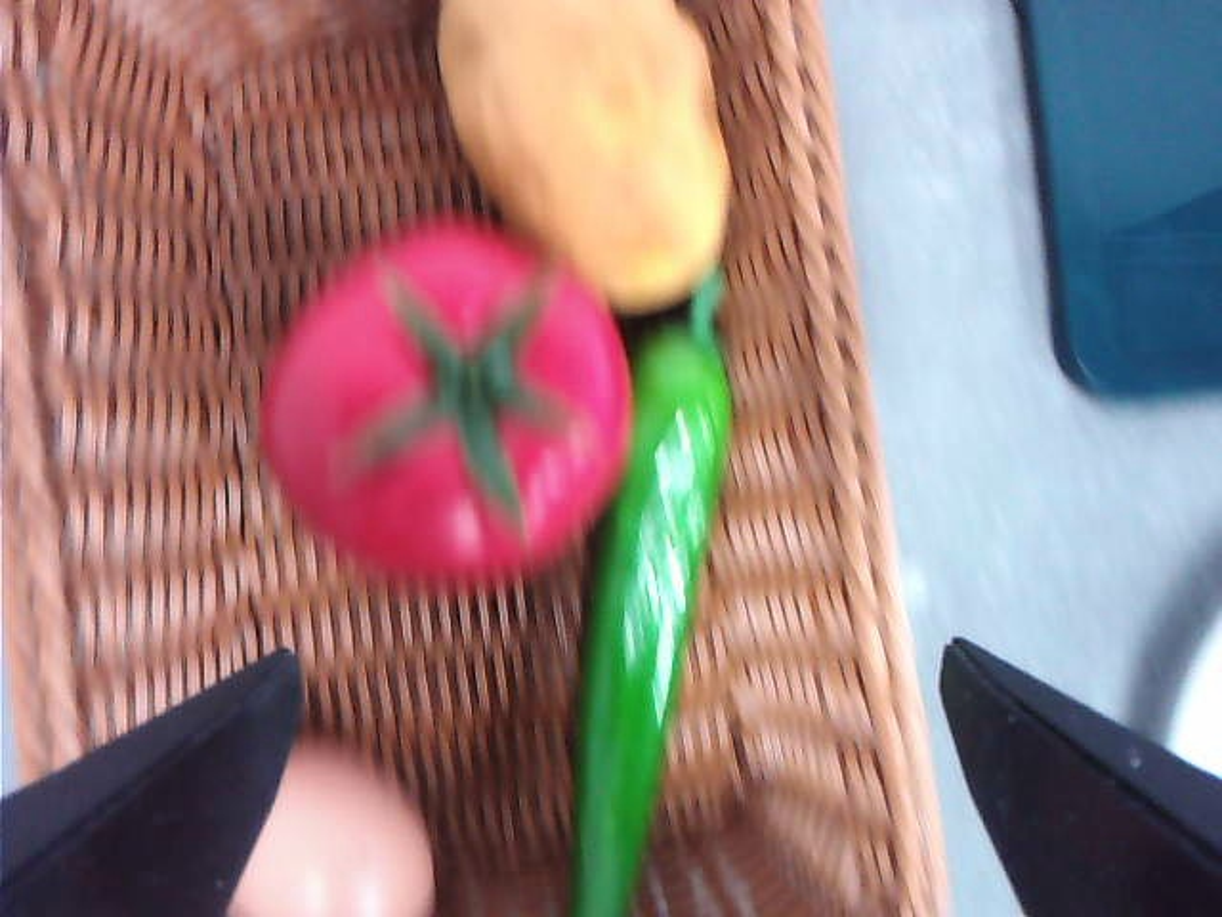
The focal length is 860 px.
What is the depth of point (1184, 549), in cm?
27.6
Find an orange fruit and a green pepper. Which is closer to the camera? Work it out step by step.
Orange fruit: pixel (583, 136), depth ≈ 19.8 cm
Green pepper: pixel (650, 574), depth ≈ 22.5 cm
Comparison: 19.8 < 22.5
Answer: orange fruit
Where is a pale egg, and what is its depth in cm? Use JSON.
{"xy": [335, 841], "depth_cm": 20.6}
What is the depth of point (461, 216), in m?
0.253
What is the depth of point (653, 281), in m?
0.222
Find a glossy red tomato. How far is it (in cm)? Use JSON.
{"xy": [449, 396], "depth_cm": 18.1}
